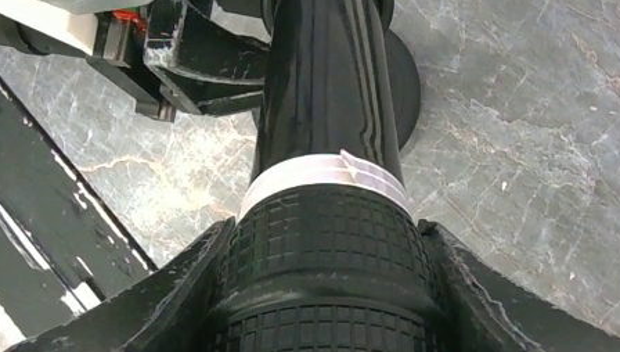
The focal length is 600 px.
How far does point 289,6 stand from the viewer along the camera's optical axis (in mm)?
178

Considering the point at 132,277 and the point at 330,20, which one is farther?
the point at 132,277

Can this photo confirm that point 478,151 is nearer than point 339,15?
No

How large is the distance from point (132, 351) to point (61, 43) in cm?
17.8

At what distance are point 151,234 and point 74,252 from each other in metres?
0.064

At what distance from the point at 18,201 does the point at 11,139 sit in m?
0.048

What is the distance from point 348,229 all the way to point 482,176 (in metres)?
0.300

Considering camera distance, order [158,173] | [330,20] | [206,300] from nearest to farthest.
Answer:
[206,300] → [330,20] → [158,173]

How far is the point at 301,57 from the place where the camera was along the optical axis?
0.506ft

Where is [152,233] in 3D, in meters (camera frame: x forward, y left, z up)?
(0.444, 0.114, -0.042)

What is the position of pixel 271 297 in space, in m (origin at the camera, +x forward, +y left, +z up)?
(0.101, 0.006, -0.020)

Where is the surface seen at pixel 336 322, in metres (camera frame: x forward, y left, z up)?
(0.096, -0.004, -0.023)

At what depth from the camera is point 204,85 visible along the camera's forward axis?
0.237 metres

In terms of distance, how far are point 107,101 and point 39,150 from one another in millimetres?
66

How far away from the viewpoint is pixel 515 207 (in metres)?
0.388

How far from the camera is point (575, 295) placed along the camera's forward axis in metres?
0.382

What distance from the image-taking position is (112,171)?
449mm

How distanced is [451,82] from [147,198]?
23.3cm

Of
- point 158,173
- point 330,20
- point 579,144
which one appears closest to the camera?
point 330,20

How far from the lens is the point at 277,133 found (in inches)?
5.44

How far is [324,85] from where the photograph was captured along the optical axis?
0.145 metres

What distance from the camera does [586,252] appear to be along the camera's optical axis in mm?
380

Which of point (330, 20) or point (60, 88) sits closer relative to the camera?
point (330, 20)
